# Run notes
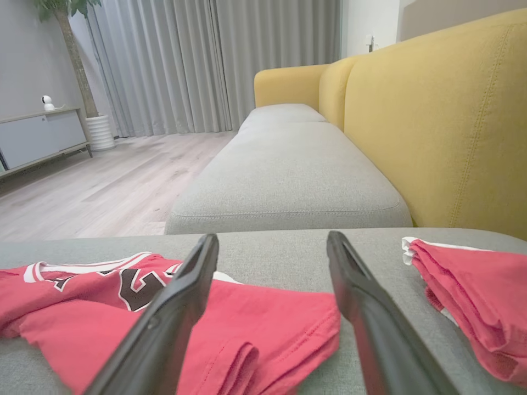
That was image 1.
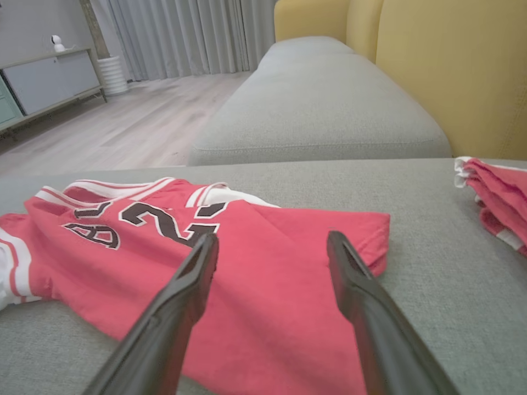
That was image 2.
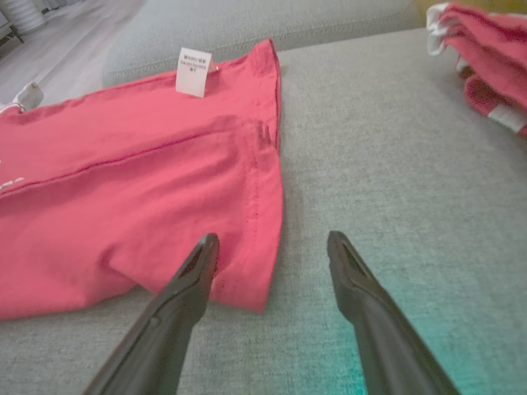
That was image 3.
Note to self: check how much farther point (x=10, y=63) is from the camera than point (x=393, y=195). 1844mm
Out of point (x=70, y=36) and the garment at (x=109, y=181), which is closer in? The garment at (x=109, y=181)
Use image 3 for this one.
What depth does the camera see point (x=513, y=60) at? 123mm
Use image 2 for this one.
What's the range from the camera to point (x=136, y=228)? 215mm
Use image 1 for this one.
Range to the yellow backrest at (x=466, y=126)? 460mm
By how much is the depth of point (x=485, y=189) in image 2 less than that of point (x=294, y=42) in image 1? 3080mm
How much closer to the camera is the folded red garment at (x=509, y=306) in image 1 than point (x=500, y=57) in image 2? 253mm
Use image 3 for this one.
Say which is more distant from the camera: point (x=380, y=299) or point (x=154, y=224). Point (x=154, y=224)
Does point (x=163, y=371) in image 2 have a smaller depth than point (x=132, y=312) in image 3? Yes
